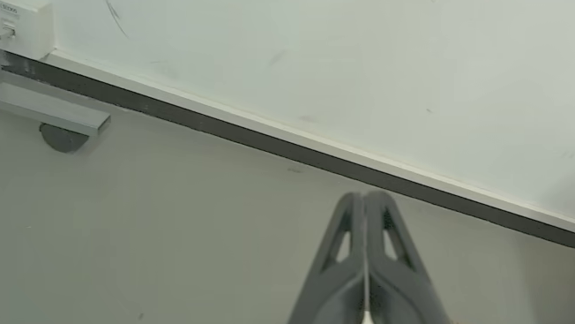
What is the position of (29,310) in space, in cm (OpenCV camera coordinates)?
(-30.3, 17.6, 54.9)

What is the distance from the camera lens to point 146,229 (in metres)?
0.670

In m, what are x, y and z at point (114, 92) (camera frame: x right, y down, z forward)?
(-0.308, -0.126, 0.833)

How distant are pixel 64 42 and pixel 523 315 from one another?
931 mm

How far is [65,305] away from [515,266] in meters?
0.743

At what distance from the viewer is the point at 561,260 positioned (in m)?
0.810

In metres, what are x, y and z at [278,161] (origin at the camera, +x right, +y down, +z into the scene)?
(-0.014, -0.002, 0.846)

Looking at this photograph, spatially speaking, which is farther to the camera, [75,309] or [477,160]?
[477,160]

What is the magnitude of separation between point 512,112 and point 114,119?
0.711m

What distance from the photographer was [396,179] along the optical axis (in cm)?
83.4

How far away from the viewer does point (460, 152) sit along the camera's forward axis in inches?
30.39

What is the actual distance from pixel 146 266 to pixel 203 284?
0.081m

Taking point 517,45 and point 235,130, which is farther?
point 235,130

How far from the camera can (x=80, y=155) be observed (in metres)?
0.747

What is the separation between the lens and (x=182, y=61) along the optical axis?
782 mm

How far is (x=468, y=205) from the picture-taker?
32.89 inches

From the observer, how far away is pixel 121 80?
81.5cm

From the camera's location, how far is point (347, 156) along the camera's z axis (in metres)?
0.817

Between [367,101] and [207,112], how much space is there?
0.293m

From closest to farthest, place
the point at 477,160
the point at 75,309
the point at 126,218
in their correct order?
the point at 75,309 < the point at 126,218 < the point at 477,160

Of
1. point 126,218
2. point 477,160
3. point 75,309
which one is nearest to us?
point 75,309

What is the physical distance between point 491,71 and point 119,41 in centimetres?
63.0

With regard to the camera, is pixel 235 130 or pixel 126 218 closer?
pixel 126 218
